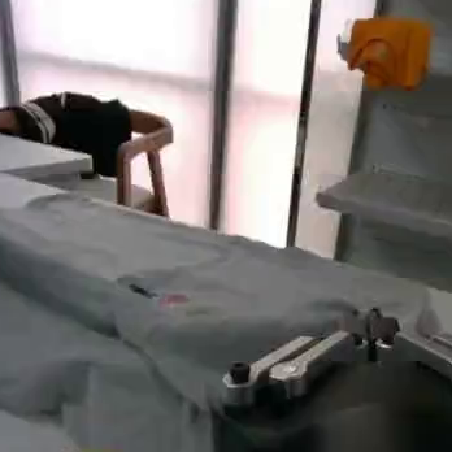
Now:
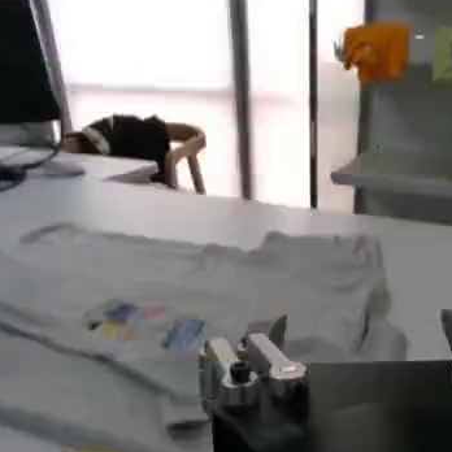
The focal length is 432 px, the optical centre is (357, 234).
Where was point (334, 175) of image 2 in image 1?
[320, 196]
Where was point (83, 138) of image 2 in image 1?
[24, 113]
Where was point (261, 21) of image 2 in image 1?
[254, 8]
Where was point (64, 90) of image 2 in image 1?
[16, 57]
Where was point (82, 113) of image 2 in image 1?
[35, 87]
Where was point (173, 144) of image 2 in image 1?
[134, 135]
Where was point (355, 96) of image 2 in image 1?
[353, 106]
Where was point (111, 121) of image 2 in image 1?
[62, 99]
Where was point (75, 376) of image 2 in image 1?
out of view
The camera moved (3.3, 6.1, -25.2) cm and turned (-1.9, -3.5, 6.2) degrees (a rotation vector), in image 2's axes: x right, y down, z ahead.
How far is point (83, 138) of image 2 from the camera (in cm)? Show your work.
Match in image 1: (24, 113)
Lens distortion: small
Without the rotation = (24, 113) rotated by (1.9, 3.5, -6.2) degrees = (50, 137)
Shift in x = 50 - 83 = -33 px
Pixels from centre = 50 - 357 = -307 px
Depth = (focal length × move right - pixels from centre × move ahead) / shift = (432 × 3.3 - (-307) × (-25.2)) / (-33) = (1425.6 - 7736.4) / (-33) = -6310.8 / (-33) = 191.2 cm
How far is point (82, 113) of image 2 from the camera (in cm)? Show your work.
Match in image 1: (35, 87)
Lens distortion: small
Without the rotation = (35, 87) rotated by (1.9, 3.5, -6.2) degrees = (57, 111)
Shift in x = 57 - 82 = -25 px
Pixels from centre = 57 - 357 = -300 px
Depth = (focal length × move right - pixels from centre × move ahead) / shift = (432 × 3.3 - (-300) × (-25.2)) / (-25) = (1425.6 - 7560) / (-25) = -6134.4 / (-25) = 245.4 cm
